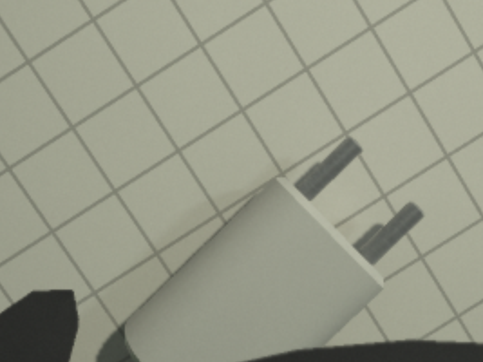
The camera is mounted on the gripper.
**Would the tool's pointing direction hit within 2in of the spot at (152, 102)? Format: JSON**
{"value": true}

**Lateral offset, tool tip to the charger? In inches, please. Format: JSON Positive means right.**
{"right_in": -0.3}

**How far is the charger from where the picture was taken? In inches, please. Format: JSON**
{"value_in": 4.7}

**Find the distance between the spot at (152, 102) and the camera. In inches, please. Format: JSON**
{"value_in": 5.3}

